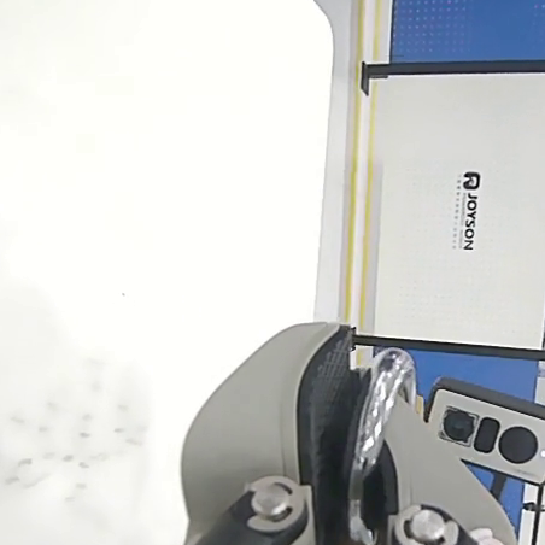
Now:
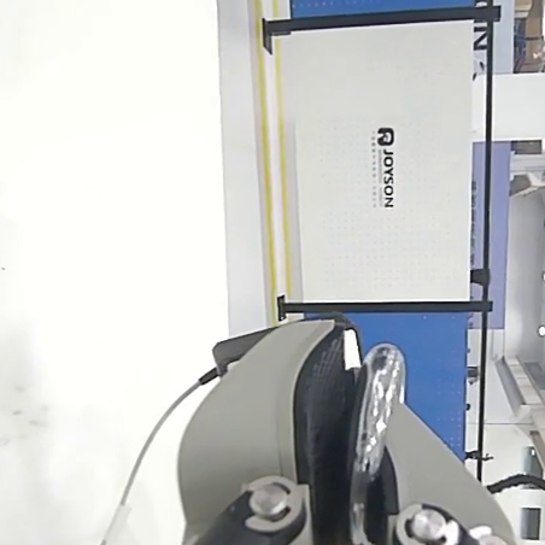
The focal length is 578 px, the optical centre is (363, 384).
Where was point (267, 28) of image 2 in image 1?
[365, 71]
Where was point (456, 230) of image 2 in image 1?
[533, 277]
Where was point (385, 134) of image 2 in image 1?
[471, 178]
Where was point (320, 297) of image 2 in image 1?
[391, 332]
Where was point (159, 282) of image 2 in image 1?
[255, 313]
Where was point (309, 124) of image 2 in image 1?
[397, 164]
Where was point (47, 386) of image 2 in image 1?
[147, 407]
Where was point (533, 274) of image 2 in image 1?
out of view
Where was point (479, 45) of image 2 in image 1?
out of view
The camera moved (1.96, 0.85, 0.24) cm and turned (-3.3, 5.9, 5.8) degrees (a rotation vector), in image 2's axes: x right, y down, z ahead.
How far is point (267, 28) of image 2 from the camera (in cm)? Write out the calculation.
Same point in image 1: (365, 71)
Lens distortion: too large to triangulate
Depth ~ 286.2 cm
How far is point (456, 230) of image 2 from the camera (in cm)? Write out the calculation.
Same point in image 1: (533, 277)
Lens distortion: small
Without the rotation = (533, 277) rotated by (3.3, -5.9, -5.8) degrees = (459, 232)
Parallax in x = 459 - 456 = 3 px, too small to triangulate
Depth ~ 305.3 cm
